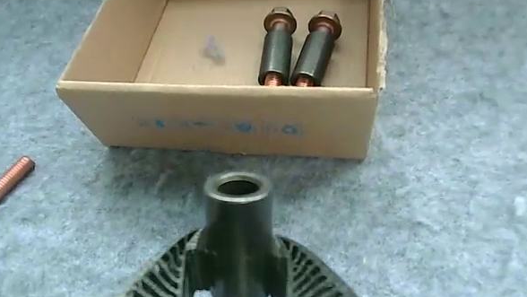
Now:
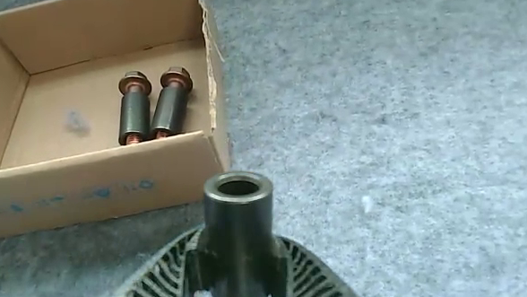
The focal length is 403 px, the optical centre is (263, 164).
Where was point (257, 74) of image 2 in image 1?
[411, 36]
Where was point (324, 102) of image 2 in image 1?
[485, 83]
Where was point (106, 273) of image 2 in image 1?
hidden
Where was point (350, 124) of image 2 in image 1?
[513, 113]
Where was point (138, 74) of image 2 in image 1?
[287, 12]
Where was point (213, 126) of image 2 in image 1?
[382, 85]
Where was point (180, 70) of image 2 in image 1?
[332, 15]
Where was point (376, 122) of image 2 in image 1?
out of view
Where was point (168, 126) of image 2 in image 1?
[313, 73]
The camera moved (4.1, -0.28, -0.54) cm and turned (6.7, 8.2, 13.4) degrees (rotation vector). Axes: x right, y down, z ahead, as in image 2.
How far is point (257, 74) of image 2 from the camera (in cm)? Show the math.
Same point in image 1: (411, 36)
Lens distortion: small
Without the rotation = (411, 36) rotated by (-6.7, -8.2, -13.4) degrees = (320, 67)
Disparity in x = 320 − 257 = 63 px
Pixels from centre = 320 − 263 = 57 px
Depth = (focal length × move right − pixels from centre × move ahead) ÷ disparity = (403 × 4.1 − 57 × (-0.54)) ÷ 63 = (1652.3 − (-30.78)) ÷ 63 = 1683.08 ÷ 63 = 26.7 cm
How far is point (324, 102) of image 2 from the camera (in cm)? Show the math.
Same point in image 1: (485, 83)
Lens distortion: small
Without the rotation = (485, 83) rotated by (-6.7, -8.2, -13.4) degrees = (394, 96)
Disparity in x = 394 − 324 = 70 px
Pixels from centre = 394 − 263 = 131 px
Depth = (focal length × move right − pixels from centre × move ahead) ÷ disparity = (403 × 4.1 − 131 × (-0.54)) ÷ 70 = (1652.3 − (-70.74)) ÷ 70 = 1723.04 ÷ 70 = 24.6 cm
